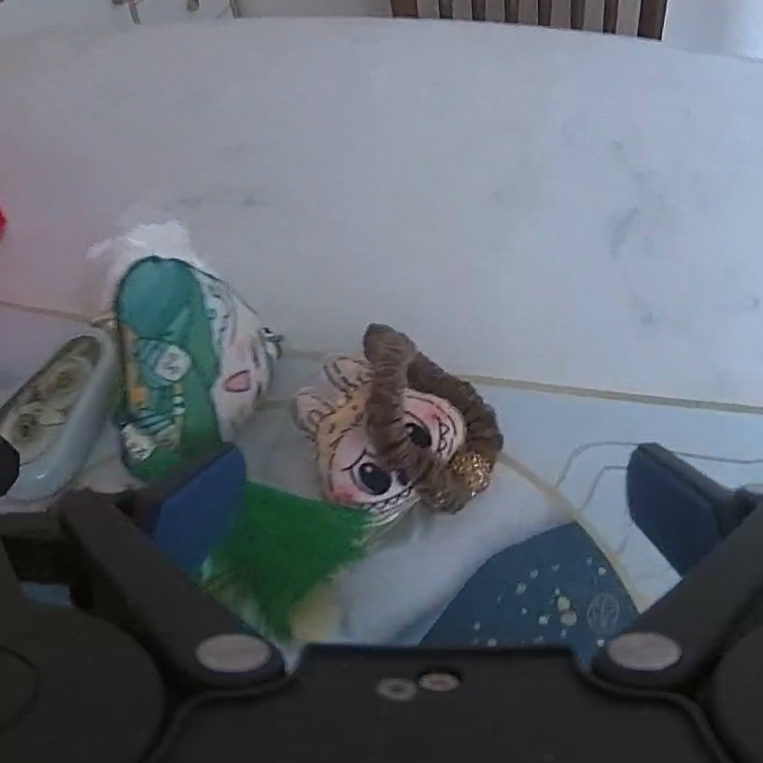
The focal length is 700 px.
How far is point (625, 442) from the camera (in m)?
0.242
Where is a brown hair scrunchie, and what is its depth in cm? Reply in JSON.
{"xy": [447, 486], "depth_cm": 21.2}
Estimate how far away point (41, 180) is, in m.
0.382
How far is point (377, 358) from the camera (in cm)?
22.0
